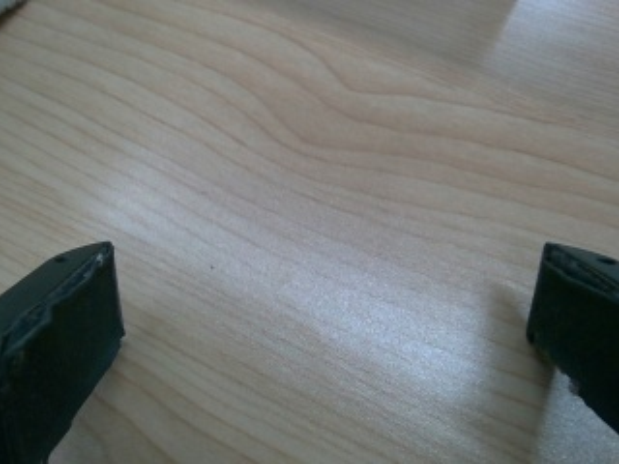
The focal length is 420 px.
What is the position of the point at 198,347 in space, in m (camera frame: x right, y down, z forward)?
(-0.026, 0.027, 0.097)

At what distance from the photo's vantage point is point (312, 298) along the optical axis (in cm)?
10.3

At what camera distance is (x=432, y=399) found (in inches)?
3.68

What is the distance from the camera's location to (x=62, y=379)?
0.206 feet

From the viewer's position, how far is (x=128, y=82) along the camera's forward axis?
133 mm

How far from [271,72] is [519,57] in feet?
0.27

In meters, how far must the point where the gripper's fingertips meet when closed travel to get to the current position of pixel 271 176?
0.03

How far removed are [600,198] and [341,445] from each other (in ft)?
0.31

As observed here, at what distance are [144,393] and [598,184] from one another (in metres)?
0.13

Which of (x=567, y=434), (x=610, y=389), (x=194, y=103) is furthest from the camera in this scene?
(x=194, y=103)

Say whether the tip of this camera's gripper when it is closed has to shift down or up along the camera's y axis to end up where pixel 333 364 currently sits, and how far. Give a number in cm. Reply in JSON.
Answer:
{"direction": "down", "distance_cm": 2.4}

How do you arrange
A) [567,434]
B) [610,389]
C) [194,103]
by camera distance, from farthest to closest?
[194,103], [567,434], [610,389]

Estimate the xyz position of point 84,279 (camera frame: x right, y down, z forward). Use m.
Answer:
(-0.038, 0.008, 0.069)

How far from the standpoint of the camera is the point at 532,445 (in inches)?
3.55

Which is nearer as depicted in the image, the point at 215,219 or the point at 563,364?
the point at 563,364

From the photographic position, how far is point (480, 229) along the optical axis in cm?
11.2

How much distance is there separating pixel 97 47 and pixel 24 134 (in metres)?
0.04

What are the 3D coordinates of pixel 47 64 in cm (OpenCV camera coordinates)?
(-8.8, -5.6, 13.6)

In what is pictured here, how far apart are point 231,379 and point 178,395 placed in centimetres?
1.2

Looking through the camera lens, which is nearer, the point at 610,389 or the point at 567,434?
the point at 610,389

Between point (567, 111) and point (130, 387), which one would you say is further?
point (567, 111)

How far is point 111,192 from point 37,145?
1.21 inches

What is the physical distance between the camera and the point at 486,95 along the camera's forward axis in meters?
0.13

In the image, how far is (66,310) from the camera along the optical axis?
64 millimetres

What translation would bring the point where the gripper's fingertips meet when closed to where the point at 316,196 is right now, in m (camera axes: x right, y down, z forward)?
(-0.001, -0.016, 0.003)

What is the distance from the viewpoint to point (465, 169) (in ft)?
0.40

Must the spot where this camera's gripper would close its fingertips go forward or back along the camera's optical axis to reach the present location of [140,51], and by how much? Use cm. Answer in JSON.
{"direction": "forward", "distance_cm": 2.6}
